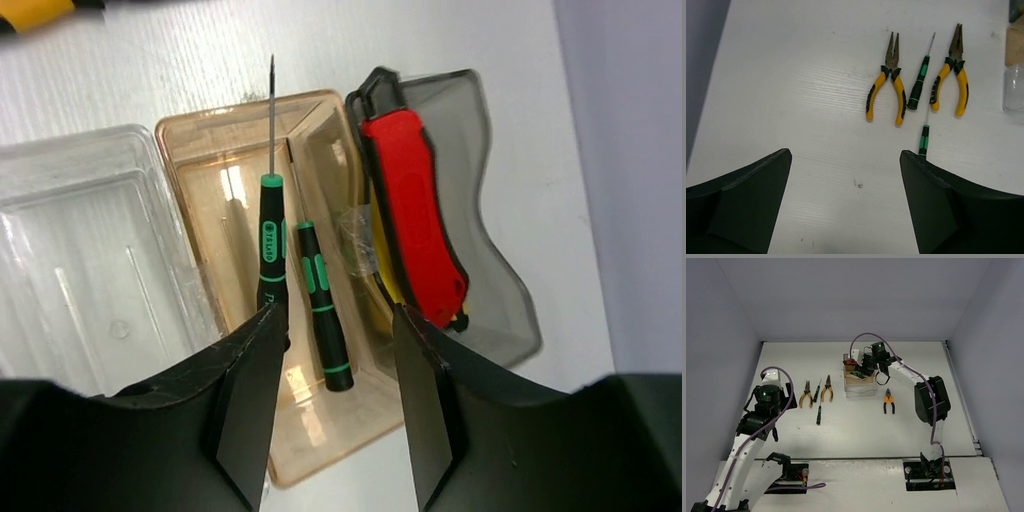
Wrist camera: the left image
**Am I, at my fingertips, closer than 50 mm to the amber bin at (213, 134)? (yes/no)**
no

